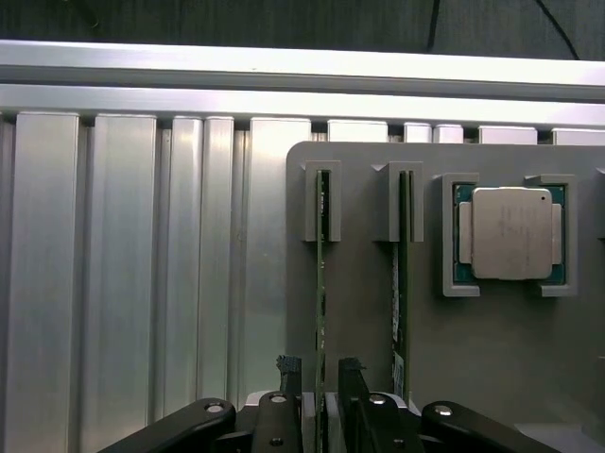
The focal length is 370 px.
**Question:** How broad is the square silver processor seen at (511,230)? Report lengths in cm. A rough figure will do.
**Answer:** 4 cm

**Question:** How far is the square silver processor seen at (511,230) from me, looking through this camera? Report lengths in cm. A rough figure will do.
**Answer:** 17 cm

